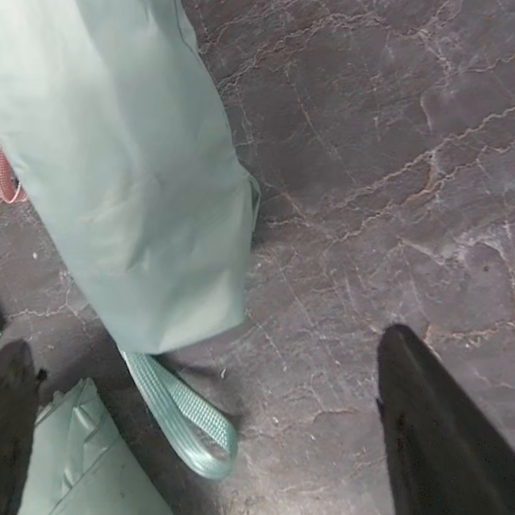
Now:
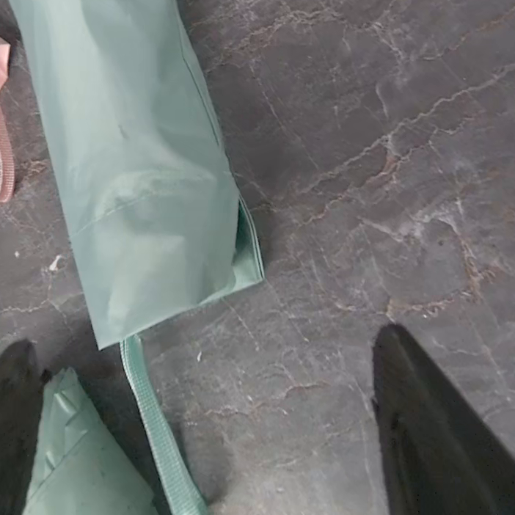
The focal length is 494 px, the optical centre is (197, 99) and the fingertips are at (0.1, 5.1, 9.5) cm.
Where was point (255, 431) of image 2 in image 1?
[281, 455]
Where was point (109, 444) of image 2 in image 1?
[129, 461]
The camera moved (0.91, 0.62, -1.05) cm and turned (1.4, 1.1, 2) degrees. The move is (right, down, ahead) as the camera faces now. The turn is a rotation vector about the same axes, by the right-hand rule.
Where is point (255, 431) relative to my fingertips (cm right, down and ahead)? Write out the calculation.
Same point in image 1: (281, 455)
Lens distortion: small
Corrected for the turn = (281, 455) rotated by (-1.4, -1.1, -2) degrees = (285, 469)
Disparity in y = 469 - 431 = 38 px
Pixels from centre = 469 - 99 = 370 px
Depth = (focal length × move down - pixels from centre × move ahead) / disparity = (494 × 0.62 - 370 × (-1.05)) / 38 = (306.28 - (-388.5)) / 38 = 694.78 / 38 = 18.3 cm
Right of the camera ≈ 2.2 cm
Down from the camera ≈ 11.5 cm
Offset = (right, down, depth) - fingertips = (2.2, 11.5, 18.3) - (0.1, 5.1, 9.5) = (2.1, 6.4, 8.8) cm
Would closing now pinch that exact spot? no
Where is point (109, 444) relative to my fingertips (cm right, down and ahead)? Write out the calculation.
Same point in image 1: (129, 461)
Lens distortion: small
Corrected for the turn = (129, 461) rotated by (-1.4, -1.1, -2) degrees = (131, 483)
Disparity in y = 483 - 444 = 39 px
Pixels from centre = 483 - 99 = 384 px
Depth = (focal length × move down - pixels from centre × move ahead) / disparity = (494 × 0.62 - 384 × (-1.05)) / 39 = (306.28 - (-403.2)) / 39 = 709.48 / 39 = 18.2 cm
Right of the camera ≈ -3.2 cm
Down from the camera ≈ 11.9 cm
Offset = (right, down, depth) - fingertips = (-3.2, 11.9, 18.2) - (0.1, 5.1, 9.5) = (-3.3, 6.8, 8.7) cm
Would closing now pinch that exact spot? no
